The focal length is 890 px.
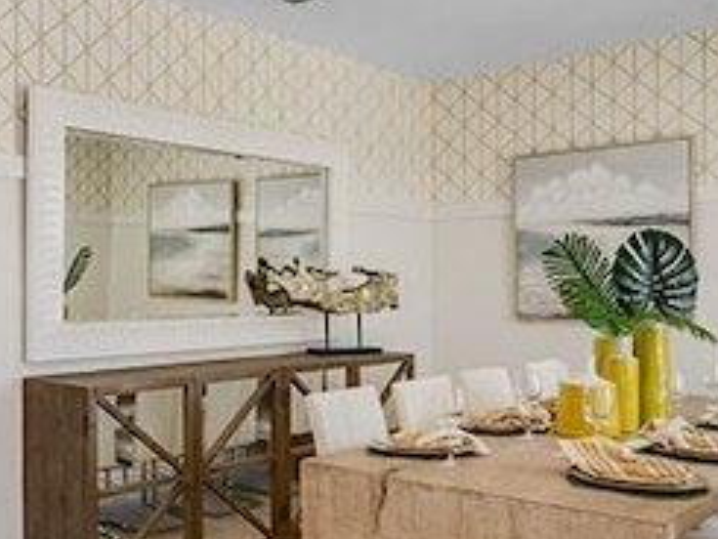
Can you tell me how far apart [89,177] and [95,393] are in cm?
96

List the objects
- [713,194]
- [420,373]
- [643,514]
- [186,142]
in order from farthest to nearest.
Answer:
[420,373] → [713,194] → [186,142] → [643,514]

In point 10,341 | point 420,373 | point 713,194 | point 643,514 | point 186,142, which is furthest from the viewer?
point 420,373

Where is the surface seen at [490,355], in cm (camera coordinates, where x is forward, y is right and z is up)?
(537, 73, -51)

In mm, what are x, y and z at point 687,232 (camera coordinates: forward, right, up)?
(4751, 1588, 177)

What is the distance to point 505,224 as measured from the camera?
532 centimetres

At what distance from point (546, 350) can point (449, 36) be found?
1808 millimetres

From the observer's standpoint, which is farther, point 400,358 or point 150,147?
point 400,358

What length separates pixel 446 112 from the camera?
5.56 metres

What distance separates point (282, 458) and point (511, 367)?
1874mm

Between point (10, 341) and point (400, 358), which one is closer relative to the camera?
point (10, 341)

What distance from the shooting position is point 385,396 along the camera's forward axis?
441 centimetres

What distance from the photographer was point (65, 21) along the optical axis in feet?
11.3

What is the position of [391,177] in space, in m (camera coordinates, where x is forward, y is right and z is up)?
(5.29, 0.16, 0.54)

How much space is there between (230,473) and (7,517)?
90cm

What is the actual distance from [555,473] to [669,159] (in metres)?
2.79

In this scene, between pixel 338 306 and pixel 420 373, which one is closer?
pixel 338 306

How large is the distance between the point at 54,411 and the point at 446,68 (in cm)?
317

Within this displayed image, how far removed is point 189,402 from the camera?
3.41m

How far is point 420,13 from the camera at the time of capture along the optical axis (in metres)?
4.19

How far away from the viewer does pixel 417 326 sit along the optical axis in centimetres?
548

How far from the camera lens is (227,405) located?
3.58 meters

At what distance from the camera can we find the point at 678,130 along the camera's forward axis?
4784 millimetres
